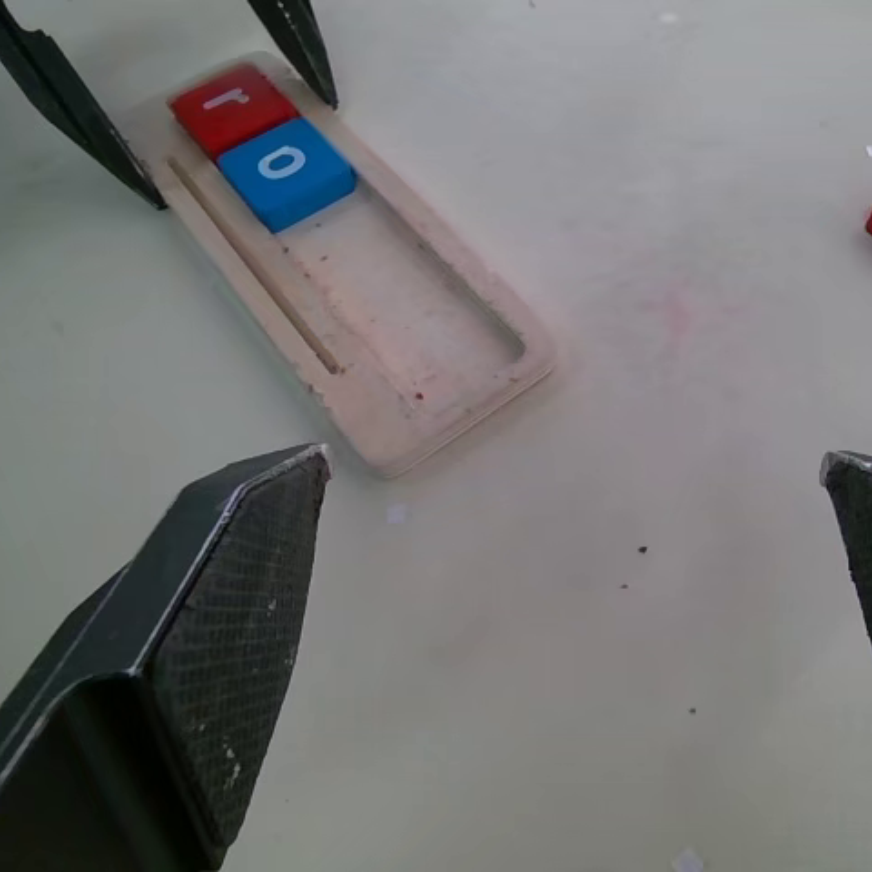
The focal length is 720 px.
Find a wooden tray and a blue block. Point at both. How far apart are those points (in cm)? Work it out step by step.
Wooden tray: at (402, 331), depth ~ 20.0 cm
Blue block: at (287, 173), depth ~ 22.2 cm
Difference in the image plane ~ 6.6 cm
Depth difference = 22.2 - 20.0 = 2.2 cm
Distance = sqrt(difference in the image plane**2 + depth difference**2) = sqrt(6.6**2 + 2.2**2) = 7.0 cm
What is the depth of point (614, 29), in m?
0.26
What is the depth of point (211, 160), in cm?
23.5
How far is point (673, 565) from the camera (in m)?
0.16
